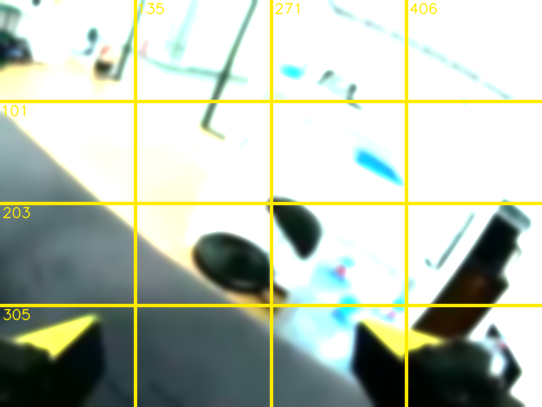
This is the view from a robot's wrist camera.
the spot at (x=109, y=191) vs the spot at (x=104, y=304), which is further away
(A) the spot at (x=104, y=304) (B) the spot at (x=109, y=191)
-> B
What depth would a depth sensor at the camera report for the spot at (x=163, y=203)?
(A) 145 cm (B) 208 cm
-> B
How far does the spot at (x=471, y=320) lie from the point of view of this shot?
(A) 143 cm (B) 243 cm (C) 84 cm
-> A
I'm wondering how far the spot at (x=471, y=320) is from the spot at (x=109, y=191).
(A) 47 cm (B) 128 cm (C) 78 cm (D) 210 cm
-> D
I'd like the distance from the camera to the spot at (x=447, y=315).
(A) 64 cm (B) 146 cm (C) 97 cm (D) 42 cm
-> B
